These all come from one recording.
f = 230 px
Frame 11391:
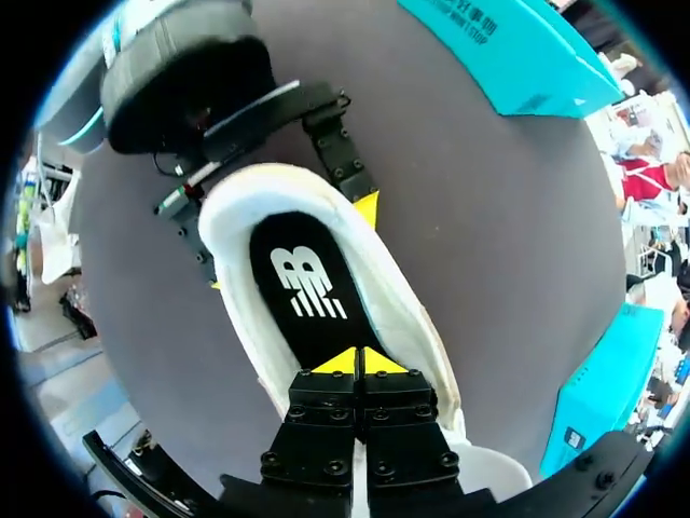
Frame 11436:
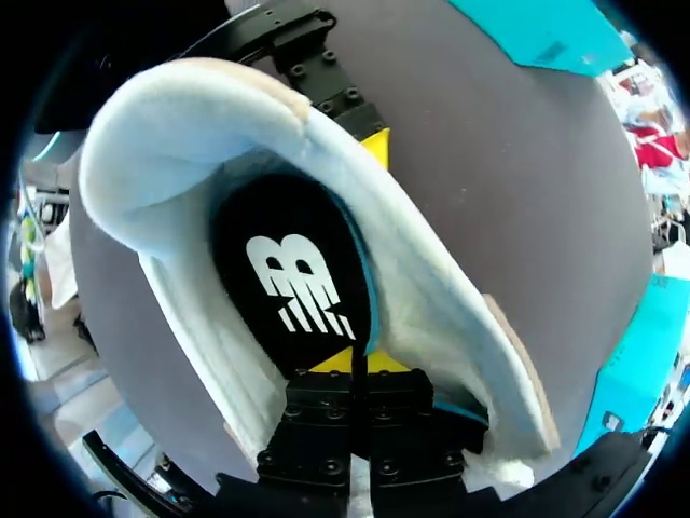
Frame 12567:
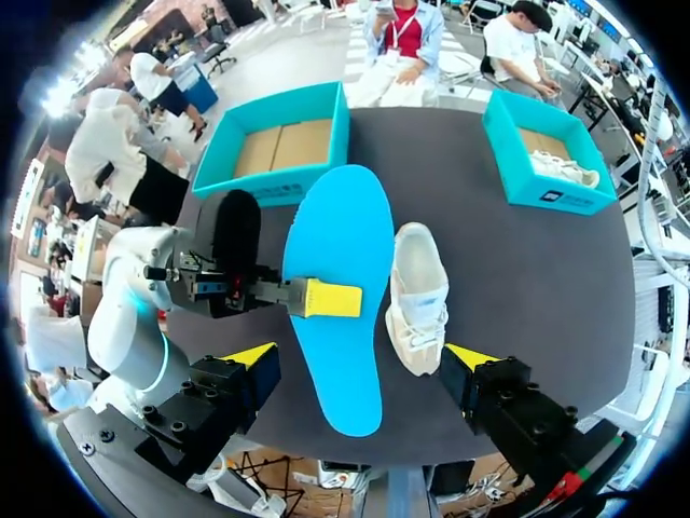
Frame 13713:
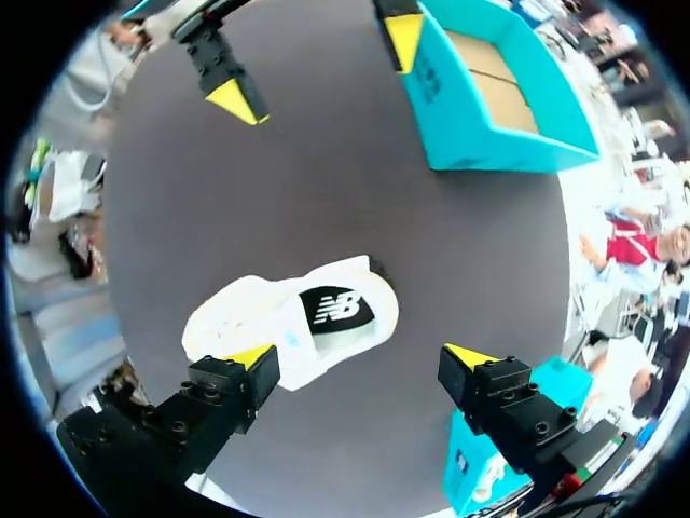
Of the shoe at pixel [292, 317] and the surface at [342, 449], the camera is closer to the shoe at pixel [292, 317].
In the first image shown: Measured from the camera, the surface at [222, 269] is 9.4 cm away.
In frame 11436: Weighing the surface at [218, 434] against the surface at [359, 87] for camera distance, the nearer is the surface at [359, 87].
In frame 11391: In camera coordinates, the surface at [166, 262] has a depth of 16.5 cm.
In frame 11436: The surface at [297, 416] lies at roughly 6.6 cm from the camera.
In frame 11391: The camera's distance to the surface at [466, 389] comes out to 19.7 cm.
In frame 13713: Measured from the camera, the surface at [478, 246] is 31.0 cm away.
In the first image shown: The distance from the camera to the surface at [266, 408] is 17.9 cm.
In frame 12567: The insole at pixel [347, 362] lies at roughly 16.8 cm from the camera.
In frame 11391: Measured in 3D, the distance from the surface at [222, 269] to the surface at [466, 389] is 24.3 cm.
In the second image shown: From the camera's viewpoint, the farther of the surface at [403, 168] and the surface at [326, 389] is the surface at [403, 168].
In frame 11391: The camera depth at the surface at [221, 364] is 17.4 cm.
